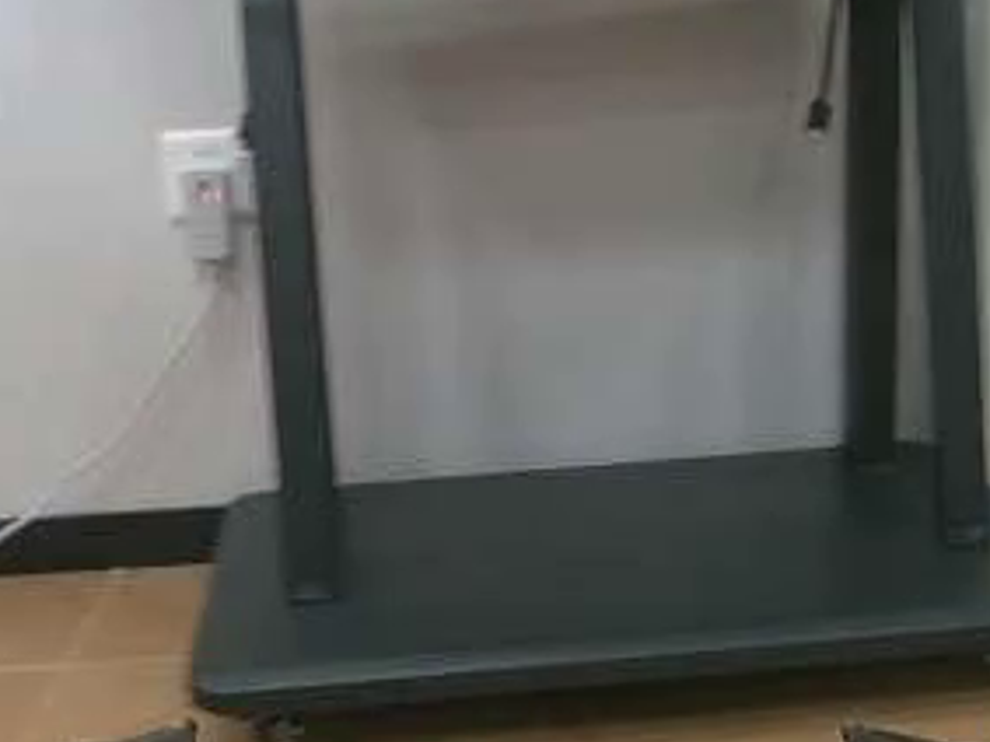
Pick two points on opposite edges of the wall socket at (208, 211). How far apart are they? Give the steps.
True size ≈ 12.4 cm
Edge pixels: (208, 131), (208, 260)
Size in pixels = 260 - 131 = 129 px
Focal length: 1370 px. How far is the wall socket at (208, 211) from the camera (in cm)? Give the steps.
Depth = focal length * true size / size in pixels = 1370 * 12.4 / 129 = 131.7 cm
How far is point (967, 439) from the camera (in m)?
1.079
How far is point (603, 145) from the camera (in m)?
1.320
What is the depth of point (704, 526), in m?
1.177
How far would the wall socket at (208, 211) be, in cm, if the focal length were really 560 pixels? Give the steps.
Depth = focal length * true size / size in pixels = 560 * 12.4 / 129 = 53.8 cm
